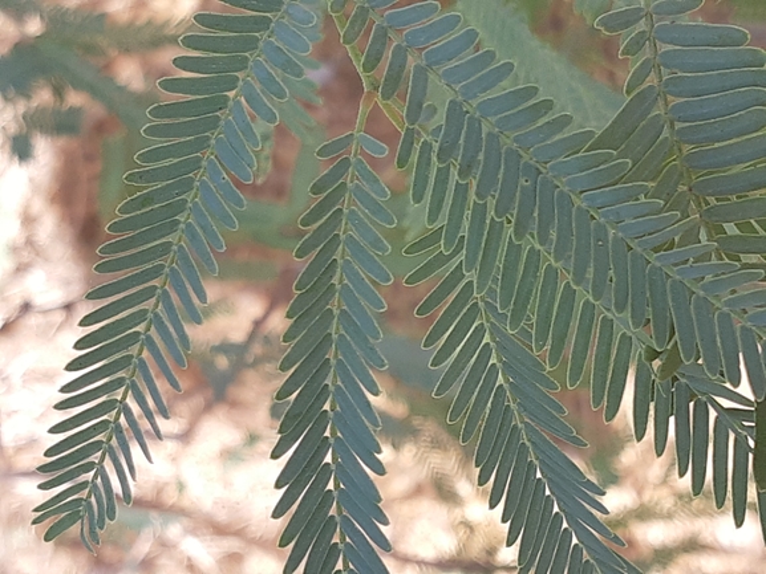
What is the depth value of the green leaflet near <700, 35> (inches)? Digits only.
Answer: 4.8
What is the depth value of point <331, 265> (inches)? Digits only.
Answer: 5.3
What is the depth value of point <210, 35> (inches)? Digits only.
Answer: 5.2
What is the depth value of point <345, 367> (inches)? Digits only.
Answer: 5.3
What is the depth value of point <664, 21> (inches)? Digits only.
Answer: 4.9
